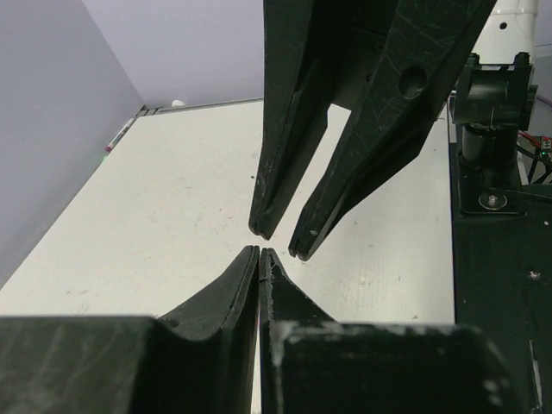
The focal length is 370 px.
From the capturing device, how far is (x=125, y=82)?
3.119 feet

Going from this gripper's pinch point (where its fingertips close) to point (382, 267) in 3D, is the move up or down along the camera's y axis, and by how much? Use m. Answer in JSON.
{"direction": "down", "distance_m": 0.054}

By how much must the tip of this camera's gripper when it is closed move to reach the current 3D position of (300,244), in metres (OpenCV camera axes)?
(0.016, -0.004, 0.002)

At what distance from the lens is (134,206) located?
0.679 m

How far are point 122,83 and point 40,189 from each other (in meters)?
0.352

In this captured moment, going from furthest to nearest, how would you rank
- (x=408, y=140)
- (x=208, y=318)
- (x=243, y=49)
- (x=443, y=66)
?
(x=243, y=49), (x=408, y=140), (x=443, y=66), (x=208, y=318)

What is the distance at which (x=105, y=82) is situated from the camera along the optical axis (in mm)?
892

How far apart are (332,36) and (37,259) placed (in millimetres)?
703

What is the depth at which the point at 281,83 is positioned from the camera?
0.440 ft

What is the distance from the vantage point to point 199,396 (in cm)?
5.4

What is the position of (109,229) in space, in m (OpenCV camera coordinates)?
(-0.294, 0.041, 0.655)

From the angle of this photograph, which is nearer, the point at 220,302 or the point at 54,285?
the point at 220,302

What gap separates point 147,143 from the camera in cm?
83.1

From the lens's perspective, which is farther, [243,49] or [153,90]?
[153,90]

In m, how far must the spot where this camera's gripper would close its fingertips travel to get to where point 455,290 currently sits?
0.328

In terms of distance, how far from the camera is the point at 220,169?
2.231ft

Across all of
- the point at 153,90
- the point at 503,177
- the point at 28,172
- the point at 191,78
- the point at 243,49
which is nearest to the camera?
the point at 503,177

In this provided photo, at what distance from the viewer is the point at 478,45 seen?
0.394m

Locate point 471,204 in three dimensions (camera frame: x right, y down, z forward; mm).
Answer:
(242, -3, 461)

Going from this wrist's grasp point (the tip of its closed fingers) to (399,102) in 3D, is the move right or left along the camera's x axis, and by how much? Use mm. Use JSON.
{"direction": "right", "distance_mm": 46}

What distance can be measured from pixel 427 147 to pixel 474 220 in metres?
0.155

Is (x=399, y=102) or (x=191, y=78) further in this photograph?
(x=191, y=78)

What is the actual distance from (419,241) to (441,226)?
35 mm

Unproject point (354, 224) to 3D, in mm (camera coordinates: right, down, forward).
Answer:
(105, 24, 504)

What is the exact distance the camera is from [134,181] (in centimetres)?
73.8

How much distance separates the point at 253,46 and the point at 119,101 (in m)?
0.377

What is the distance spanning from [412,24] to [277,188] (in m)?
0.074
